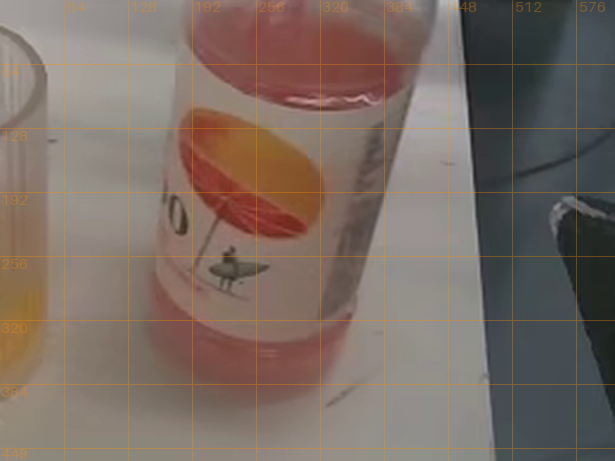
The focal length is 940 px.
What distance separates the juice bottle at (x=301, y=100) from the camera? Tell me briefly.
Looks like 8.3 inches.

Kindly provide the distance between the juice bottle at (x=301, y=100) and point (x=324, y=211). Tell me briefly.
About 1.3 inches apart.

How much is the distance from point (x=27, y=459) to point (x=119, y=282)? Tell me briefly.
Close to 2.9 inches.

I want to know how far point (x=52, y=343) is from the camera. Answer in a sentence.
That's 11.0 inches.

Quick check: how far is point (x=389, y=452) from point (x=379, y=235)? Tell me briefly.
Close to 3.6 inches.

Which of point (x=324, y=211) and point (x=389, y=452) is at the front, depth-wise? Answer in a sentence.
It looks like point (x=324, y=211) is nearer.

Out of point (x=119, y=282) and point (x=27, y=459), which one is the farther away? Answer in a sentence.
Point (x=119, y=282) is farther.

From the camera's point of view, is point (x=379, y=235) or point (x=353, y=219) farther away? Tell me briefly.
Probably point (x=379, y=235).

